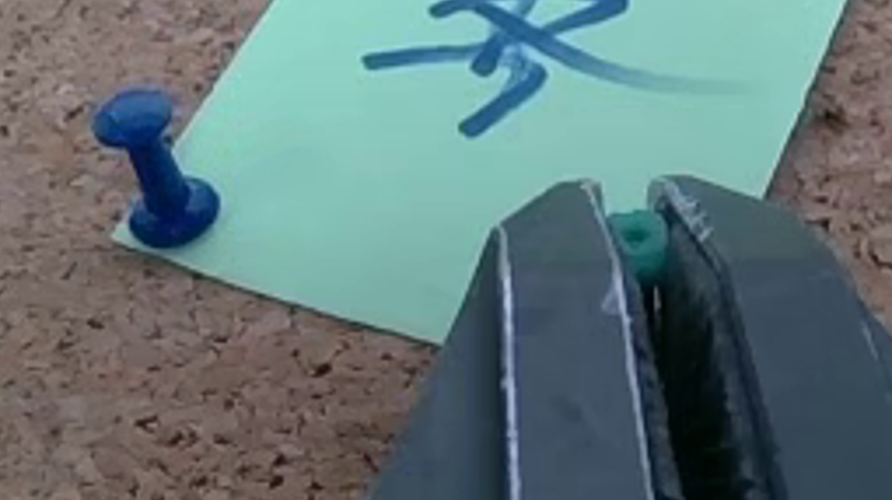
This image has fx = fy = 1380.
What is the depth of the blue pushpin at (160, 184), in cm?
12.0
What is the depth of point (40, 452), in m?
0.108
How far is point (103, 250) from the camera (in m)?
0.120
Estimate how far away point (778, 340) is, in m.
0.074
